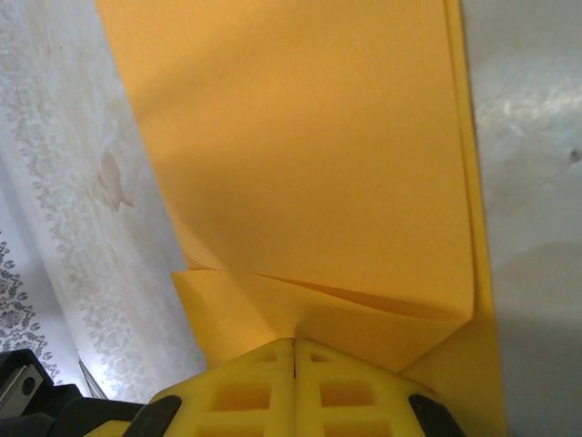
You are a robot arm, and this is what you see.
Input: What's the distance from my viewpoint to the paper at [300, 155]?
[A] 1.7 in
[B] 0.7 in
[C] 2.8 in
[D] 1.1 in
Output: C
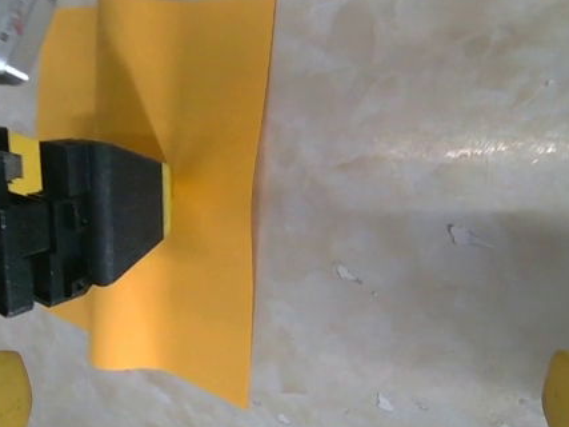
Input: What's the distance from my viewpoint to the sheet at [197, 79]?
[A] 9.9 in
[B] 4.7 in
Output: A
